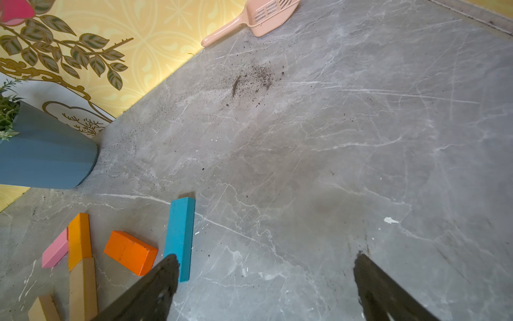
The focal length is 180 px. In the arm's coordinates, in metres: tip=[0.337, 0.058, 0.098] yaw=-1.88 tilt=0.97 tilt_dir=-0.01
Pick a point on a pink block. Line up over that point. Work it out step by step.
Pink block: pixel (54, 253)
Where the gripper would land: (301, 260)
Offset right in the picture: about -0.415 m
Offset up in the picture: about 0.004 m
Picture right, in the arm's axes = (cos(yaw), sin(yaw)) = (cos(-1.88), sin(-1.88)) = (-0.304, -0.953)
Picture up, in the arm's axes = (-sin(yaw), cos(yaw)) = (0.953, -0.304)
Move = offset right * picture right + offset up * picture up = -0.415 * (-0.304, -0.953) + 0.004 * (0.953, -0.304) = (0.130, 0.394) m
New position = tip + move = (0.337, 0.058) + (0.130, 0.394) = (0.467, 0.452) m
Length of the move = sqrt(0.130^2 + 0.394^2) = 0.415 m
Lined up to begin with (within 0.02 m)? 0.415 >= 0.02, so no
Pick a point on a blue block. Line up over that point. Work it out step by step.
Blue block: pixel (180, 225)
Where the gripper would land: (301, 260)
Offset right in the picture: about -0.144 m
Offset up in the picture: about 0.034 m
Picture right, in the arm's axes = (cos(yaw), sin(yaw)) = (cos(-1.88), sin(-1.88)) = (-0.304, -0.953)
Picture up, in the arm's axes = (-sin(yaw), cos(yaw)) = (0.953, -0.304)
Move = offset right * picture right + offset up * picture up = -0.144 * (-0.304, -0.953) + 0.034 * (0.953, -0.304) = (0.076, 0.127) m
New position = tip + move = (0.337, 0.058) + (0.076, 0.127) = (0.413, 0.185) m
Length of the move = sqrt(0.076^2 + 0.127^2) = 0.148 m
Lined up to begin with (within 0.02 m)? 0.148 >= 0.02, so no
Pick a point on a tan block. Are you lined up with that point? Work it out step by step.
Tan block: pixel (82, 274)
Where the gripper would land: (301, 260)
Offset right in the picture: about -0.314 m
Offset up in the picture: about -0.022 m
Picture right, in the arm's axes = (cos(yaw), sin(yaw)) = (cos(-1.88), sin(-1.88)) = (-0.304, -0.953)
Picture up, in the arm's axes = (-sin(yaw), cos(yaw)) = (0.953, -0.304)
Move = offset right * picture right + offset up * picture up = -0.314 * (-0.304, -0.953) + (-0.022) * (0.953, -0.304) = (0.074, 0.306) m
New position = tip + move = (0.337, 0.058) + (0.074, 0.306) = (0.411, 0.364) m
Length of the move = sqrt(0.074^2 + 0.306^2) = 0.315 m
Lined up (within 0.02 m)? 0.315 >= 0.02, so no
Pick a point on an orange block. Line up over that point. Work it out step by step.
Orange block: pixel (136, 254)
Where the gripper would land: (301, 260)
Offset right in the picture: about -0.214 m
Offset up in the picture: about 0.003 m
Picture right, in the arm's axes = (cos(yaw), sin(yaw)) = (cos(-1.88), sin(-1.88)) = (-0.304, -0.953)
Picture up, in the arm's axes = (-sin(yaw), cos(yaw)) = (0.953, -0.304)
Move = offset right * picture right + offset up * picture up = -0.214 * (-0.304, -0.953) + 0.003 * (0.953, -0.304) = (0.068, 0.203) m
New position = tip + move = (0.337, 0.058) + (0.068, 0.203) = (0.405, 0.261) m
Length of the move = sqrt(0.068^2 + 0.203^2) = 0.214 m
Lined up to begin with (within 0.02 m)? 0.214 >= 0.02, so no
